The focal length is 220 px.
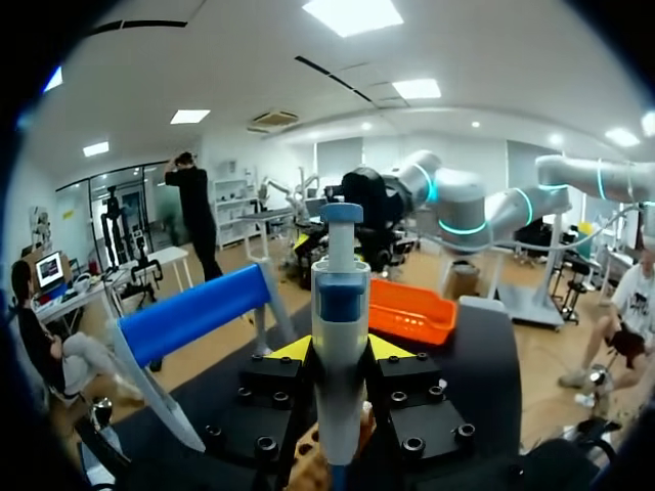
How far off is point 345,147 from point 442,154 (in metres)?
2.692

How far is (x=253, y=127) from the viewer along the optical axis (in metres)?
3.845

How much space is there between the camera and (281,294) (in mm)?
2372

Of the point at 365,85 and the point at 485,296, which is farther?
the point at 365,85

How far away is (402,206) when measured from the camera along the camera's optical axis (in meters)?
0.355

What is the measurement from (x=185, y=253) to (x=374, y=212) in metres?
1.738

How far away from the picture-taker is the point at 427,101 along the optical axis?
2677 millimetres

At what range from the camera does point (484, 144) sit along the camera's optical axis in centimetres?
361.2

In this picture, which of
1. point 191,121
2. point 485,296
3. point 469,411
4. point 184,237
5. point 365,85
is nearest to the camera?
point 469,411

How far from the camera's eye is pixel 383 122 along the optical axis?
379.5cm

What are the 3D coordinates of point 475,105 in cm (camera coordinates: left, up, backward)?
(-221.5, 242.0, -233.8)

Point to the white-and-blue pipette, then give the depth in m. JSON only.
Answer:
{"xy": [338, 308], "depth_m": 0.084}

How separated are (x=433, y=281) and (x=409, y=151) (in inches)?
140.76

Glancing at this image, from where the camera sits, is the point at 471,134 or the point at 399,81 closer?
the point at 399,81

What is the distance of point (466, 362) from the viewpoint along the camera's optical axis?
1.387ft

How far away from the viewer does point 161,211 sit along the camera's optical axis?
13.122 ft

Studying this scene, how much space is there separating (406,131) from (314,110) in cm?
234.3

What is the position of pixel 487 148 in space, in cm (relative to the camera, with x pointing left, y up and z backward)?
(-338.9, 242.5, -360.9)
